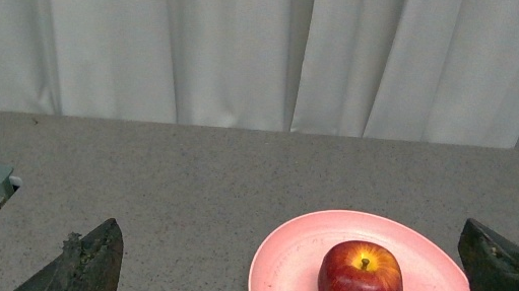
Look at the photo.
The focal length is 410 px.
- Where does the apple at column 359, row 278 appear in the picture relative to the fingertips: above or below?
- The apple at column 359, row 278 appears below the fingertips in the picture.
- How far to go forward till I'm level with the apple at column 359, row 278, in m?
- 0.175 meters forward.
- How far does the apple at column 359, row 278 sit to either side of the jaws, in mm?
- Best guess: 86 millimeters right.
